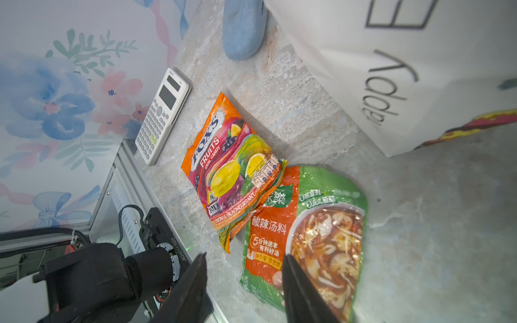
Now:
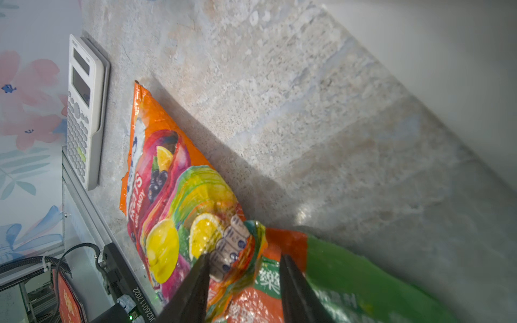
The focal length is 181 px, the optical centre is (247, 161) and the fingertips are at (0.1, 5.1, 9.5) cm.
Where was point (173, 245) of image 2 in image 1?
[236, 171]
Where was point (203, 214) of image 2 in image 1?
[257, 154]
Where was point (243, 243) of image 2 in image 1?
[275, 166]
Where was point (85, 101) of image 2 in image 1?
[168, 105]
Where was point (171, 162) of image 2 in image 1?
[240, 132]
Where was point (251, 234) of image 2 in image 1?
[279, 162]
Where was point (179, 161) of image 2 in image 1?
[245, 131]
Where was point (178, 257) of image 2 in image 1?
[238, 177]
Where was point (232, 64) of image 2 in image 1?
[272, 93]
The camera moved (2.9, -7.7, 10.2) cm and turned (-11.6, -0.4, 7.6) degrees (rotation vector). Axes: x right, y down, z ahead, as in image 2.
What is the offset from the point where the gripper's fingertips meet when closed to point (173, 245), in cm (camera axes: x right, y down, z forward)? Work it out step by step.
In image 1: (236, 171)
Lens distortion: small
Corrected for the turn = (236, 171) rotated by (11.6, 0.4, -7.6) degrees = (236, 136)
Parallax in y = 136 − 245 = -109 px
Pixels from centre = 136 − 161 = -25 px
Depth = (focal length × move down − pixels from centre × move ahead) / parallax = (181 × (-7.7) − (-25) × 10.2) / (-109) = (-1393.7 − (-255)) / (-109) = -1138.7 / (-109) = 10.4 cm
Right of the camera ≈ -4.3 cm
Down from the camera ≈ 4.5 cm
Offset = (right, down, depth) − fingertips = (-4.3, 4.5, 10.4) − (0.1, 5.1, 9.5) = (-4.4, -0.6, 0.9) cm
Between the fingers? maybe
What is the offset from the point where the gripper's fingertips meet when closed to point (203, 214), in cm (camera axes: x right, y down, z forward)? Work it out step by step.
In image 1: (257, 154)
Lens distortion: small
Corrected for the turn = (257, 154) rotated by (11.6, 0.4, -7.6) degrees = (255, 115)
Parallax in y = 115 − 214 = -99 px
Pixels from centre = 115 − 161 = -46 px
Depth = (focal length × move down − pixels from centre × move ahead) / parallax = (181 × (-7.7) − (-46) × 10.2) / (-99) = (-1393.7 − (-469.2)) / (-99) = -924.5 / (-99) = 9.3 cm
Right of the camera ≈ -2.2 cm
Down from the camera ≈ 2.5 cm
Offset = (right, down, depth) − fingertips = (-2.2, 2.5, 9.3) − (0.1, 5.1, 9.5) = (-2.3, -2.6, -0.2) cm
Between the fingers? no
